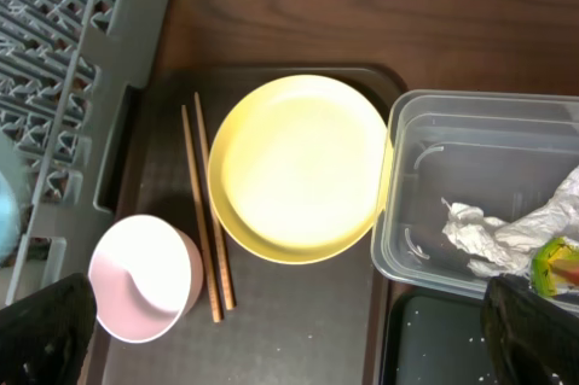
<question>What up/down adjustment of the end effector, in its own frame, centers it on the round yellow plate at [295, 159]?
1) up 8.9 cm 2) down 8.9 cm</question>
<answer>2)</answer>
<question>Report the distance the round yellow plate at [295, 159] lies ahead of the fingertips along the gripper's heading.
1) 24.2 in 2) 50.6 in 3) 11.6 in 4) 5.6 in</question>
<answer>3)</answer>
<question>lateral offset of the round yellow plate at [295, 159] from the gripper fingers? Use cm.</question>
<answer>Right 1.1 cm</answer>
